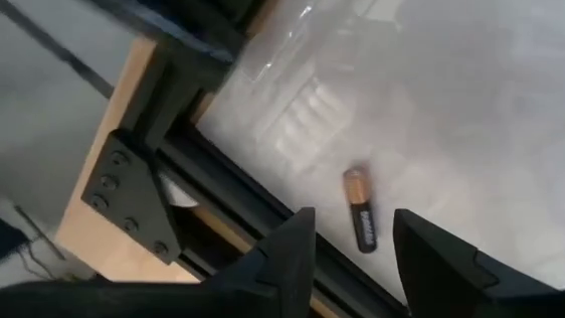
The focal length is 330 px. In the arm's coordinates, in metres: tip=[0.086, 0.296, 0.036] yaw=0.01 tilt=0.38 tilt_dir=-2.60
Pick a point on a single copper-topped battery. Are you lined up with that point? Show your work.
Single copper-topped battery: at (359, 210)
Going straight down, the gripper lands at: (376, 169)
Gap right in the image ~ -0.006 m
Gap up in the image ~ -0.020 m
Image right, in the arm's axes = (cos(yaw), sin(yaw)) = (cos(0.01), sin(0.01)) = (1.000, 0.010)
Image up, in the arm's axes = (-sin(yaw), cos(yaw)) = (-0.010, 1.000)
Move = gap right * image right + gap up * image up = -0.006 * (1.000, 0.010) + (-0.020) * (-0.010, 1.000) = (-0.006, -0.020) m
Target = tip + move = (0.086, 0.296) + (-0.006, -0.020) = (0.080, 0.276) m
Length of the move = sqrt((-0.006)**2 + (-0.020)**2) = 0.021 m
Lined up (within 0.02 m)? 0.021 >= 0.02, so no
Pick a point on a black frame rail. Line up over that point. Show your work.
Black frame rail: at (251, 201)
Going straight down, the gripper lands at: (376, 169)
Gap right in the image ~ -0.055 m
Gap up in the image ~ -0.019 m
Image right, in the arm's axes = (cos(yaw), sin(yaw)) = (cos(0.01), sin(0.01)) = (1.000, 0.010)
Image up, in the arm's axes = (-sin(yaw), cos(yaw)) = (-0.010, 1.000)
Move = gap right * image right + gap up * image up = -0.055 * (1.000, 0.010) + (-0.019) * (-0.010, 1.000) = (-0.055, -0.020) m
Target = tip + move = (0.086, 0.296) + (-0.055, -0.020) = (0.031, 0.276) m
Length of the move = sqrt((-0.055)**2 + (-0.020)**2) = 0.059 m
Lined up already (within 0.02 m)? 0.059 >= 0.02, so no
